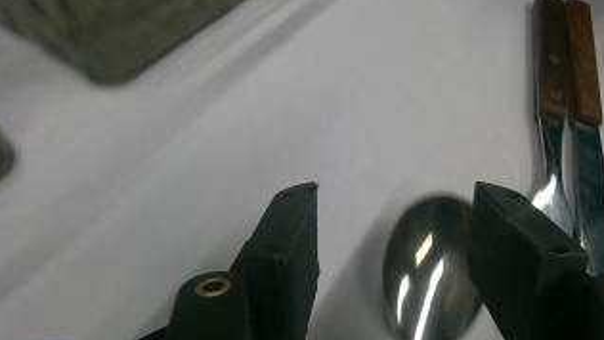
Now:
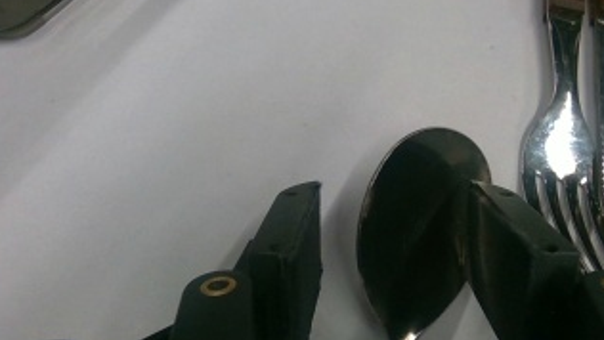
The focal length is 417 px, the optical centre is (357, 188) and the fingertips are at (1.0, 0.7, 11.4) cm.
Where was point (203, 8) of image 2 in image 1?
[267, 77]
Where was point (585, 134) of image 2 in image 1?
[567, 209]
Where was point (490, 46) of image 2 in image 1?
[494, 134]
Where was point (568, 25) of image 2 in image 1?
[554, 124]
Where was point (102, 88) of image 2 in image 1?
[182, 135]
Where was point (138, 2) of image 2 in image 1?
[215, 68]
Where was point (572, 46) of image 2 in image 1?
[556, 139]
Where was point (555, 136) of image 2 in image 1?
[544, 209]
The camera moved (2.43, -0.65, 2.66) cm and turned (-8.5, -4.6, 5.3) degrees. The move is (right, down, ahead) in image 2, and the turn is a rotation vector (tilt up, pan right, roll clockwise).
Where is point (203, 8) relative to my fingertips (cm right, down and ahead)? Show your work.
In image 1: (267, 77)
Lens distortion: small
Corrected for the turn = (267, 77) rotated by (8.5, 4.6, -5.3) degrees = (285, 18)
Shift in x = 285 - 203 = 82 px
Pixels from centre = 285 - 357 = -72 px
Depth = (focal length * move right - pixels from centre * move ahead) / shift = (417 * 2.43 - (-72) * 2.66) / 82 = (1013.31 - (-191.52)) / 82 = 1204.83 / 82 = 14.7 cm
Right of the camera = (x - centre x) * depth / focal length = (203 - 357) * 14.7 / 417 = -5.4 cm
Down from the camera = (y - centre y) * depth / focal length = (8 - 188) * 14.7 / 417 = -6.3 cm
Offset = (right, down, depth) - fingertips = (-5.4, -6.3, 14.7) - (1.0, 0.7, 11.4) = (-6.4, -7.0, 3.3) cm
Is that point where the fingertips would close? no
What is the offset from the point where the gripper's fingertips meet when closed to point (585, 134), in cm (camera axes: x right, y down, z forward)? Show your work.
In image 1: (567, 209)
Lens distortion: small
Corrected for the turn = (567, 209) rotated by (8.5, 4.6, -5.3) degrees = (611, 124)
Shift in x = 611 - 585 = 26 px
Pixels from centre = 611 - 357 = 254 px
Depth = (focal length * move right - pixels from centre * move ahead) / shift = (417 * 2.43 - 254 * 2.66) / 26 = (1013.31 - 675.64) / 26 = 337.67 / 26 = 13.0 cm
Right of the camera = (x - centre x) * depth / focal length = (585 - 357) * 13.0 / 417 = 7.1 cm
Down from the camera = (y - centre y) * depth / focal length = (134 - 188) * 13.0 / 417 = -1.7 cm
Offset = (right, down, depth) - fingertips = (7.1, -1.7, 13.0) - (1.0, 0.7, 11.4) = (6.1, -2.4, 1.6) cm
Is that point where the fingertips would close? no
